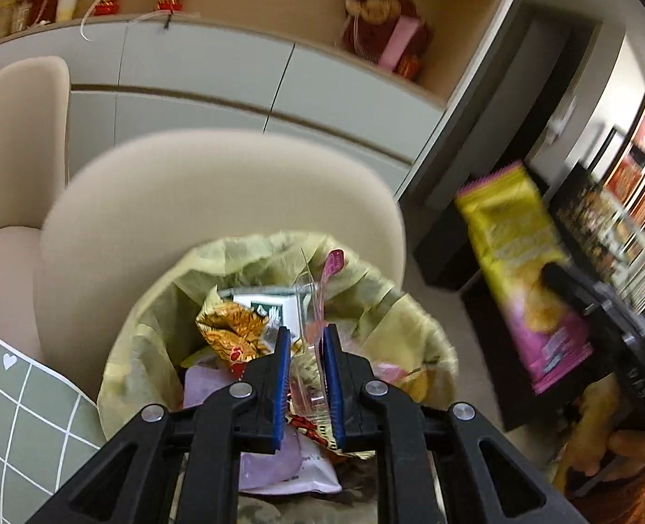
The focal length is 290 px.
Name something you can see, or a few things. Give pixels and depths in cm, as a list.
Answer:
- snack bag (515, 268): 13.2 cm
- yellow-green bag (260, 249): 21.1 cm

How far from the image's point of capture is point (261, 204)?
0.21 m

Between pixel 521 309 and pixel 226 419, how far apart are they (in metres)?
0.15

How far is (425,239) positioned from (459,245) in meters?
0.31

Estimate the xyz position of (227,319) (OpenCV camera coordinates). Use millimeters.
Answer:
(-56, 35, 161)

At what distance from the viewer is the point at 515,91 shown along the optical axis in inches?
67.86

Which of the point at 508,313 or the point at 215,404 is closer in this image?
the point at 215,404

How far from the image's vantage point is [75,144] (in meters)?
0.53

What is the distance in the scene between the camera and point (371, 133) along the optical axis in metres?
0.67

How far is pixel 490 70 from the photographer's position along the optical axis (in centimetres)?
162.5

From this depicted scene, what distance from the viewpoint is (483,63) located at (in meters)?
1.60

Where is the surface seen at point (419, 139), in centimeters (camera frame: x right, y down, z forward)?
(26.5, -32.9, 68.7)

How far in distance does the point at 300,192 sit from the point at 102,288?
0.17 metres

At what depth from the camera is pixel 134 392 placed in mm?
101

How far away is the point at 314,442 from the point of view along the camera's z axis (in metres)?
0.13

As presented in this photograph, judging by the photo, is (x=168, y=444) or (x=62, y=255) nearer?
(x=168, y=444)

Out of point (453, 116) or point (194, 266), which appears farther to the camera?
point (453, 116)

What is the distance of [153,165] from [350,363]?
16.7cm
